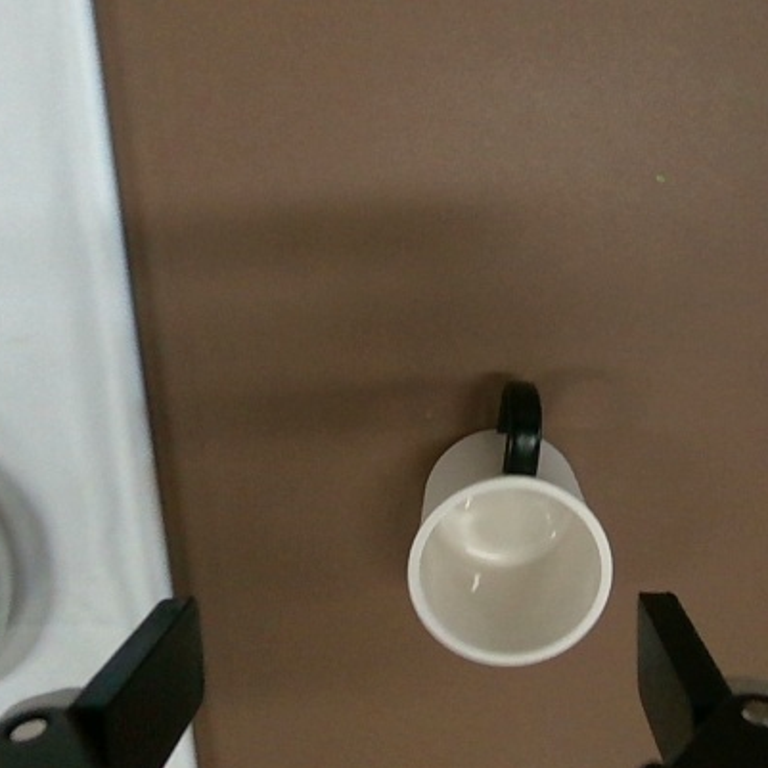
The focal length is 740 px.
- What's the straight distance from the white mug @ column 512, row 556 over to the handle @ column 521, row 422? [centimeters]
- It's about 11 centimeters.
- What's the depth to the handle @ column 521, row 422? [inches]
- 14 inches.
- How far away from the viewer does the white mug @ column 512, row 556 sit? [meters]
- 0.43 meters or so.
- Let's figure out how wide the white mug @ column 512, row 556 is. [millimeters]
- Around 90 millimeters across.
